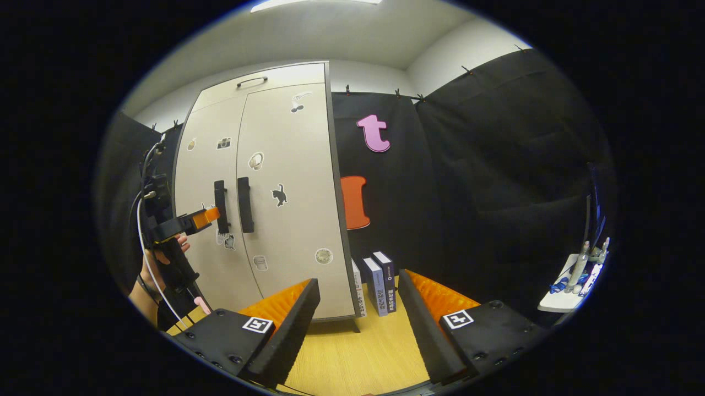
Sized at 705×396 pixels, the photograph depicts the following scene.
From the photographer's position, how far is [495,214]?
0.69 meters

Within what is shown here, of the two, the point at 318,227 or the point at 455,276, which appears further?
the point at 455,276

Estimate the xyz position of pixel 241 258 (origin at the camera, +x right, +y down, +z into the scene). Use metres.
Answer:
(-0.282, 0.159, 0.358)

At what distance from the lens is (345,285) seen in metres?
0.41

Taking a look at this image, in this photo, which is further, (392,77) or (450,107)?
(392,77)

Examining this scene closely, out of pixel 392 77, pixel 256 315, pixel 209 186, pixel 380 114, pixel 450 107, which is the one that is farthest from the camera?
pixel 392 77

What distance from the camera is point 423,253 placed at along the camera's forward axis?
1.06m

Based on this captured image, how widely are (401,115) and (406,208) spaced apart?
29.00 inches

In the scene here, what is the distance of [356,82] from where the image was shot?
1.42 m

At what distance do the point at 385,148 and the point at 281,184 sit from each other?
0.81 m

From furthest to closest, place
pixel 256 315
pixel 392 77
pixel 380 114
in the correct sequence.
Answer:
pixel 392 77
pixel 380 114
pixel 256 315

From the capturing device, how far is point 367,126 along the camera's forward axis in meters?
1.02

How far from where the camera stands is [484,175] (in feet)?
2.41

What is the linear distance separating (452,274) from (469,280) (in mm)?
154

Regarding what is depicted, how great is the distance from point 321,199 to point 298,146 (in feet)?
0.53

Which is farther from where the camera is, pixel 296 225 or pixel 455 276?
pixel 455 276

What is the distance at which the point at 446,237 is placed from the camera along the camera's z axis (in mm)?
1028

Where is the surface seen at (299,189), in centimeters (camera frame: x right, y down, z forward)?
(-12.7, -3.5, 39.6)

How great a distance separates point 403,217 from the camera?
1.04 meters

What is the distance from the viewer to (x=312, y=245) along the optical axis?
0.40 m

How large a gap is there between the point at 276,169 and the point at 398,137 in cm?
91.3

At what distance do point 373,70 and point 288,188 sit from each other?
204.8 cm

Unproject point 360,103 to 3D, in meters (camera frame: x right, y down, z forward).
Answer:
(0.047, -0.768, 1.028)
